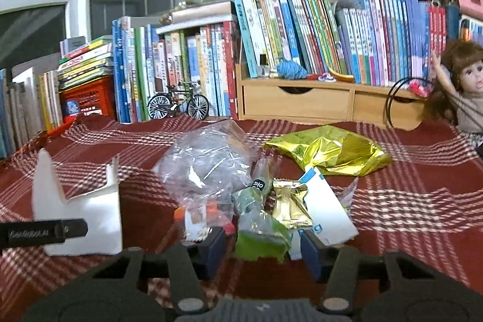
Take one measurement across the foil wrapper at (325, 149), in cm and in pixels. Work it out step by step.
Physical span ≈ 16.2 cm
Edges: (271, 139), (390, 162)
Span in the image = √((390 - 271)² + (162 - 139)²) = 121 px
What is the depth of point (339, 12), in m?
0.445
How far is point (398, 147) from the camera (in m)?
0.381
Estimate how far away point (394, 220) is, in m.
0.230
